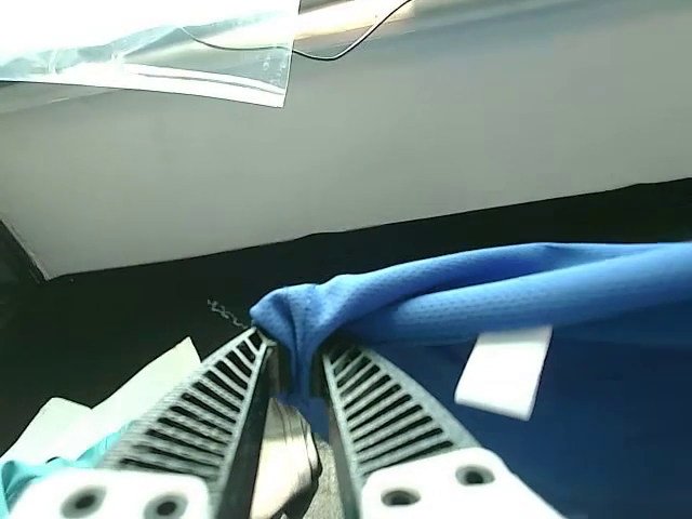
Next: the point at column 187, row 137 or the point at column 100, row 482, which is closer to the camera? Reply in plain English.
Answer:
The nearer one is the point at column 100, row 482.
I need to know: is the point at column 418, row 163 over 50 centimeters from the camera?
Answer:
yes
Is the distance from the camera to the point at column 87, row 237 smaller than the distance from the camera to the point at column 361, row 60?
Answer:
no
